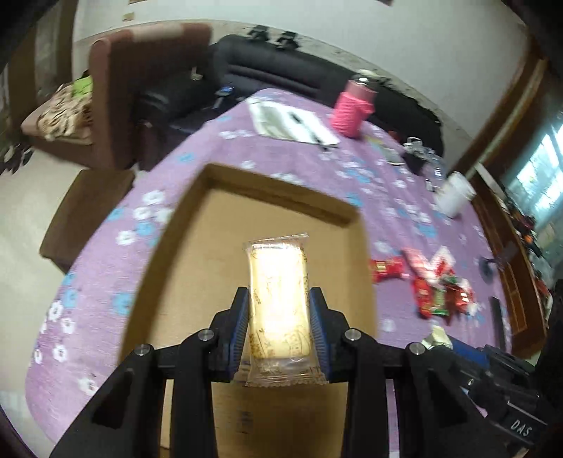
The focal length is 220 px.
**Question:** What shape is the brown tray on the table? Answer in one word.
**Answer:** Rectangular

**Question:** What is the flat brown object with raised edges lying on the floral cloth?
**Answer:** It is a tray.

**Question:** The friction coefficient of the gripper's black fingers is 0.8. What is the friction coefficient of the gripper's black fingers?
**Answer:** The friction coefficient of the black fingers is 0.8.

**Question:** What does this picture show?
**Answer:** A gripper holds a clear-wrapped packet above a brown tray on a table with a purple floral cover, with other small items and dark seating around it.

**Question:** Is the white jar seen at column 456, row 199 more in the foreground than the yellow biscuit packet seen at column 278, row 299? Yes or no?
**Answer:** No.

